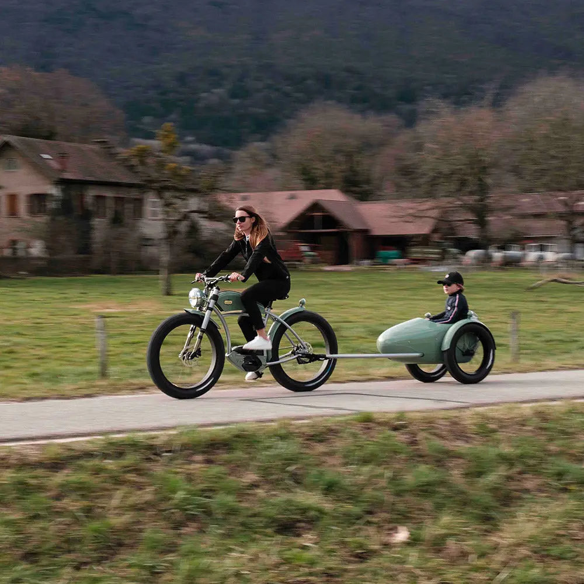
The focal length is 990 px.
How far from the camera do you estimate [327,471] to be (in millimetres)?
6629

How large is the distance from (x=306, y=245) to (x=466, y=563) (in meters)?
68.6

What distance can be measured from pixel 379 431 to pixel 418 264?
6227cm

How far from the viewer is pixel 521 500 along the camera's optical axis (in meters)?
6.71

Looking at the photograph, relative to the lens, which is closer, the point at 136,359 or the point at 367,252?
the point at 136,359

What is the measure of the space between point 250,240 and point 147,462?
349 cm

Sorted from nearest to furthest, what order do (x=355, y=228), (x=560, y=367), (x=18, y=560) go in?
(x=18, y=560) < (x=560, y=367) < (x=355, y=228)

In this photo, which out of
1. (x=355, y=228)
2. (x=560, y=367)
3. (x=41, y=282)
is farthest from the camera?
(x=355, y=228)

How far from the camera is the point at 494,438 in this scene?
7543 millimetres

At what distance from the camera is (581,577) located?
5801 millimetres

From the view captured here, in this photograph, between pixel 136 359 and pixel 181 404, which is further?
pixel 136 359

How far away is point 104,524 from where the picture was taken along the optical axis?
5691mm

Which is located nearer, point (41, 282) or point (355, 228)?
point (41, 282)

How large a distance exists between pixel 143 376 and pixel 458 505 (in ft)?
23.6

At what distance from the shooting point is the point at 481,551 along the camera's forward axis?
19.5 feet

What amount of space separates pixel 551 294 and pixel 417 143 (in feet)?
117

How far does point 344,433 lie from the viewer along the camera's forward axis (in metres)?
7.27

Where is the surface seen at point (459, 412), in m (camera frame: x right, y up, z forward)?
(1.41, -1.01, 8.30)

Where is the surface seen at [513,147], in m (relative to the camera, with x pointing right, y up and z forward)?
(12.63, 8.24, 56.44)

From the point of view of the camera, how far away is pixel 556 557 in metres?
5.99

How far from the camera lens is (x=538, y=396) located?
9906 millimetres

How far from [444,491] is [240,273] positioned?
340cm

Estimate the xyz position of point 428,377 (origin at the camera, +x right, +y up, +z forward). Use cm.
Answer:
(157, -98, 1133)
